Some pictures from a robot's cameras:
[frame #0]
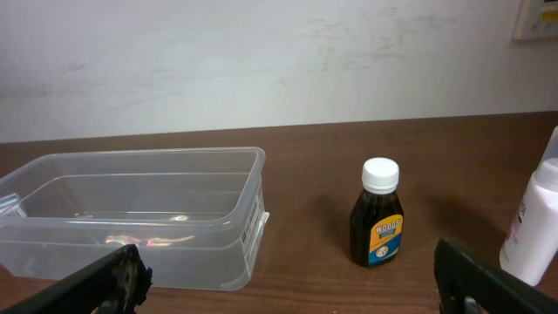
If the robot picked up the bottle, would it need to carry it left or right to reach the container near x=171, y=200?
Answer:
left
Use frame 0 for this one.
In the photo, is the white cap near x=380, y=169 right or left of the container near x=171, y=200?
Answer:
right
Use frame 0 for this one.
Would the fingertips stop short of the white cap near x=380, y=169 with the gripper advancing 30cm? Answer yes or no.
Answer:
no
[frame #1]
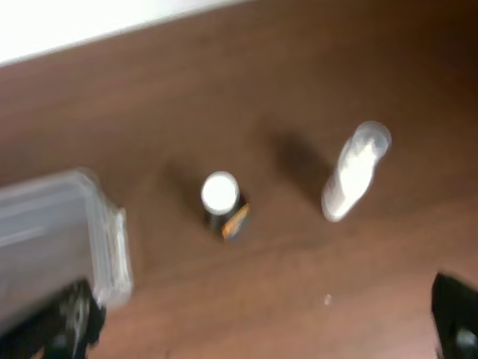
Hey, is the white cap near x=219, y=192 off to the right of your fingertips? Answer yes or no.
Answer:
no
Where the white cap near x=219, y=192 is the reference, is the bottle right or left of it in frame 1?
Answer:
right
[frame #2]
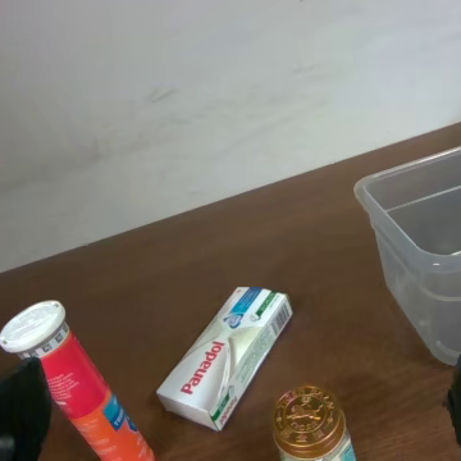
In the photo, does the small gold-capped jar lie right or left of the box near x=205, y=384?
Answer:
right
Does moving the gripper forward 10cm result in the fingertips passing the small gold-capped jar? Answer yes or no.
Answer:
yes
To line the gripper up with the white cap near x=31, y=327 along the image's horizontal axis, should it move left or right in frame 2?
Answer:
left
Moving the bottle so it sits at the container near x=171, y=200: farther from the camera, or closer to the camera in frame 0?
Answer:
farther
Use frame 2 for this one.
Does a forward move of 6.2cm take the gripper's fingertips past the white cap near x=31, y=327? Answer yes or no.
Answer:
no
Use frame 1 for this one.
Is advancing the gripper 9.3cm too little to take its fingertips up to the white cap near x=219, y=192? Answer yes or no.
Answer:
yes
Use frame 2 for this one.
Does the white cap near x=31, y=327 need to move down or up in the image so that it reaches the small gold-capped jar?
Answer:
down
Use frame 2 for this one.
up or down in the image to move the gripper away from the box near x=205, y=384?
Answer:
up
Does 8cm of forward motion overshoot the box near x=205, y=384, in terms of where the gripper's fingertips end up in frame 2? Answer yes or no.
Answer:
no
